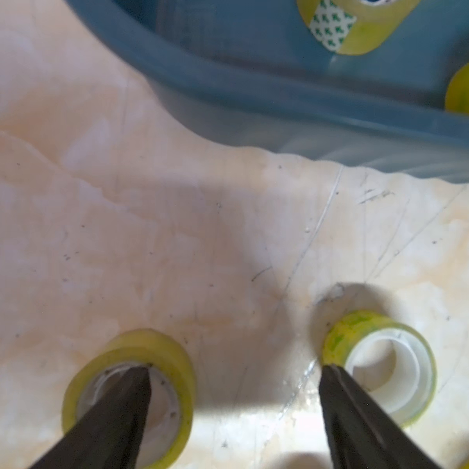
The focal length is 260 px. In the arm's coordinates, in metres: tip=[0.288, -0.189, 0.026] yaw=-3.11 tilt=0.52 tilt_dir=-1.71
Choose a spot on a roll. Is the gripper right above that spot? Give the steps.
Roll: at (175, 359)
Where the gripper would land: (230, 360)
Error right in the picture ≈ -0.021 m
Error up in the picture ≈ 0.007 m
Picture right, in the arm's axes = (cos(yaw), sin(yaw)) = (cos(-3.11), sin(-3.11)) = (-1.000, -0.032)
Picture up, in the arm's axes = (-sin(yaw), cos(yaw)) = (0.032, -1.000)
Move = error right × picture right + error up × picture up = -0.021 × (-1.000, -0.032) + 0.007 × (0.032, -1.000) = (0.021, -0.006) m
Target = tip + move = (0.288, -0.189) + (0.021, -0.006) = (0.309, -0.195) m
Distance to move = √(0.021² + (-0.006)²) = 0.022 m
Lined up (within 0.02 m)? 0.022 ≥ 0.02, so no
